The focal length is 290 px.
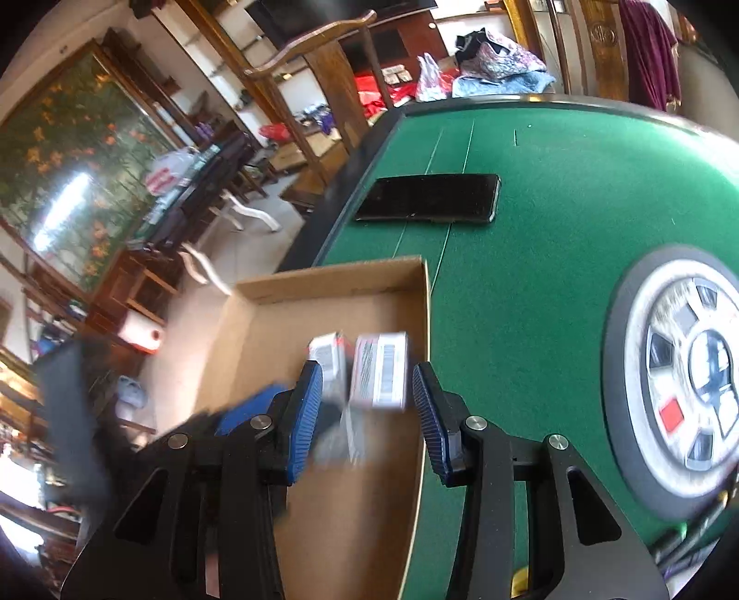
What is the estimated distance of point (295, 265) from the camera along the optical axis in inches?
12.45

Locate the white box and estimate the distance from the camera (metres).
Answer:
(381,376), 0.169 metres

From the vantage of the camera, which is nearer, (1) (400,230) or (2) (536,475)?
(2) (536,475)

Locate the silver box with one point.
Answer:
(328, 365)

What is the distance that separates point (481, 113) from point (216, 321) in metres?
1.839

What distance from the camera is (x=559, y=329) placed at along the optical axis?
0.550ft

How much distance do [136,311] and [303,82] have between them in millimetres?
2443

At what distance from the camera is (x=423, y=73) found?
123.3cm

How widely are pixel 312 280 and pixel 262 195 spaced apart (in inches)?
96.39

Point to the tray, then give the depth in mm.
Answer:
(324, 282), 244 mm

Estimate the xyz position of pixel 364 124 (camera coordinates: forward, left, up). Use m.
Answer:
(0.744, 0.004, 0.536)

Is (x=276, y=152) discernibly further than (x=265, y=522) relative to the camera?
Yes

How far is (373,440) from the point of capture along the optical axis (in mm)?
180

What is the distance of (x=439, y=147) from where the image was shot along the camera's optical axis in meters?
0.338

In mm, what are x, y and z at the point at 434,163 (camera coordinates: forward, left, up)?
(323, -88, 175)

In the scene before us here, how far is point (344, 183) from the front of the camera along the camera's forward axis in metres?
0.374

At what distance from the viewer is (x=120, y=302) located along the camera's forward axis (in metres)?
1.815

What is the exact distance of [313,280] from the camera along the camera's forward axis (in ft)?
0.806

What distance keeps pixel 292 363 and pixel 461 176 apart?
25.6cm

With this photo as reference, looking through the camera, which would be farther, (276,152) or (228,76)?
(228,76)
